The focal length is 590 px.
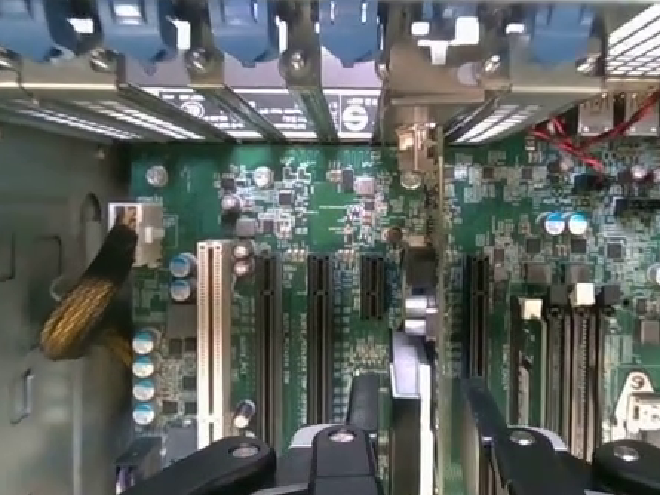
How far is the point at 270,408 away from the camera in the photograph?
23.6cm

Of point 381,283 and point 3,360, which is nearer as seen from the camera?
point 3,360

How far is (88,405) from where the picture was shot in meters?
0.219

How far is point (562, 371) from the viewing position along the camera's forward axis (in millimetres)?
228

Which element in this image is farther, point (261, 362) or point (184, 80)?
point (261, 362)

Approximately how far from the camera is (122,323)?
0.234m

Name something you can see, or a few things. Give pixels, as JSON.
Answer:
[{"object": "thin flat green-and-black gpu card", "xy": [410, 360]}]

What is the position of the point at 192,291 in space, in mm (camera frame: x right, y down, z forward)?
(-53, 17, 232)

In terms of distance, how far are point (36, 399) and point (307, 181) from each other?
0.385 feet

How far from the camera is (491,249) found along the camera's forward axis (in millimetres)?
229

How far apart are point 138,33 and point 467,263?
156 mm

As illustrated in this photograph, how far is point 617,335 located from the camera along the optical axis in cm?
22.9

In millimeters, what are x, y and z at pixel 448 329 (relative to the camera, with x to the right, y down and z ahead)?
(48, 33, 232)

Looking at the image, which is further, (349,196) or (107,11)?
(349,196)

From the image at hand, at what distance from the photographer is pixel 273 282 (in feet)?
0.759

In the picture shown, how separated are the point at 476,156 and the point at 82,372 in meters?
0.167

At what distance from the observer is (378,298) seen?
9.08 inches

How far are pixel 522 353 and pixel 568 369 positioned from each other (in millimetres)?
20
